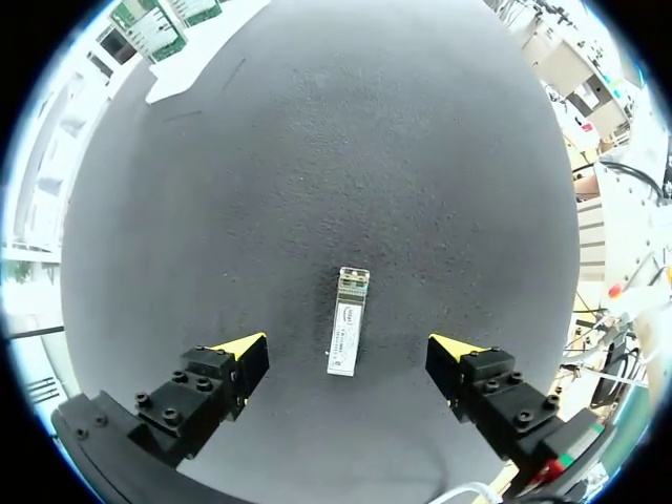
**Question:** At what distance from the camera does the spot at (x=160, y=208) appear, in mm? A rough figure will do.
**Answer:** 113 millimeters

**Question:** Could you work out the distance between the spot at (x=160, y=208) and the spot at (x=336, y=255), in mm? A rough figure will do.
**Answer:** 132 millimeters

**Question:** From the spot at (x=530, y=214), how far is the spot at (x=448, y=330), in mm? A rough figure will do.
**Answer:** 99 millimeters

